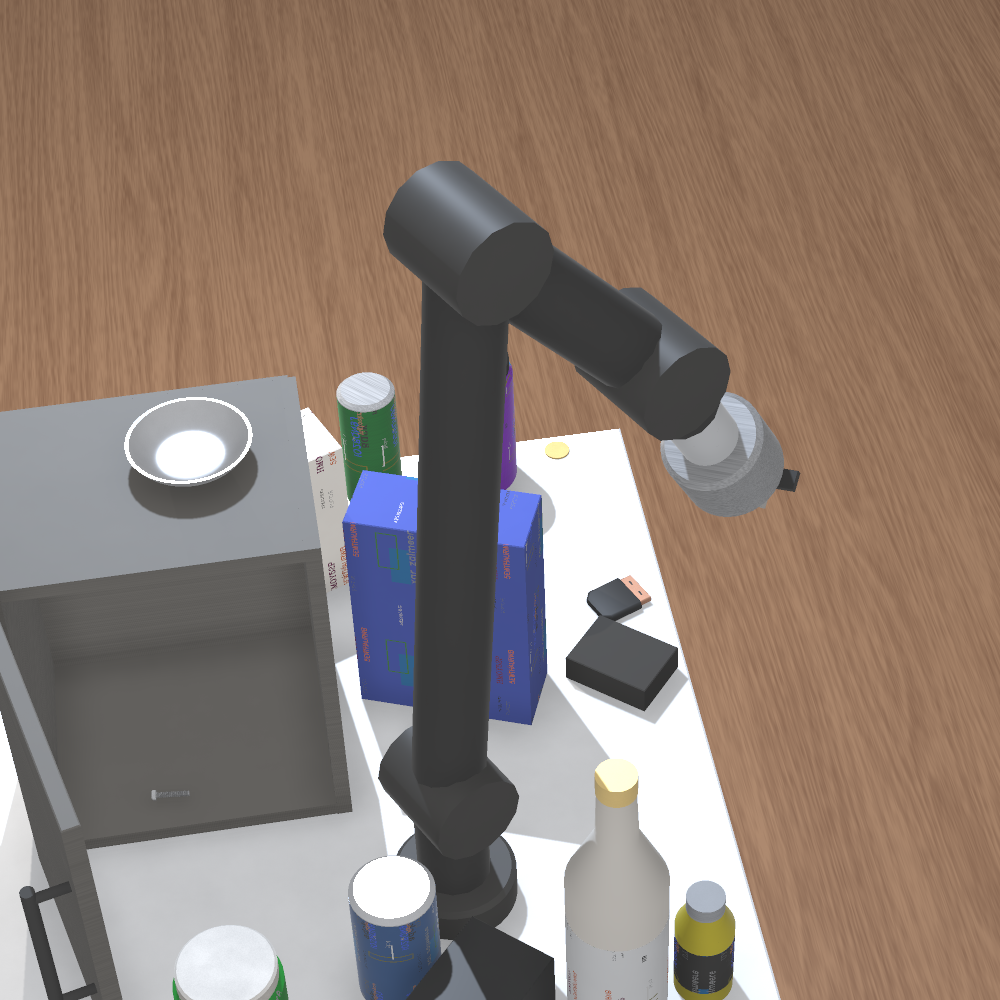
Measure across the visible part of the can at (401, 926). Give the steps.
Real size: about 6.5 cm
Edge pixels: (352, 931), (438, 923)
Size in the image = sqrt((438 - 352)^2 + (931 - 923)^2) = 86 px
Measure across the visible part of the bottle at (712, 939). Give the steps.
Real size: about 4.5 cm
Edge pixels: (674, 939), (734, 940)
Size in the image = sqrt((734 - 674)^2 + (940 - 939)^2) = 60 px
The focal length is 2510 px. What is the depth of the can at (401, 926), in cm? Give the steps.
Depth = focal length * real size / size in the image = 2510 * 6.5 / 86 = 189.7 cm
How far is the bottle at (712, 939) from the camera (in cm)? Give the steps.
Depth = focal length * real size / size in the image = 2510 * 4.5 / 60 = 188.2 cm
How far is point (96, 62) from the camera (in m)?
4.14
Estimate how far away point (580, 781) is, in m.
2.11
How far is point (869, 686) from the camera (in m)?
3.10
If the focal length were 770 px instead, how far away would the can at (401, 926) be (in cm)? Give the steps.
Depth = focal length * real size / size in the image = 770 * 6.5 / 86 = 58.2 cm
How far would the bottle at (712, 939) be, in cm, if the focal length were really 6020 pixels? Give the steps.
Depth = focal length * real size / size in the image = 6020 * 4.5 / 60 = 451.5 cm
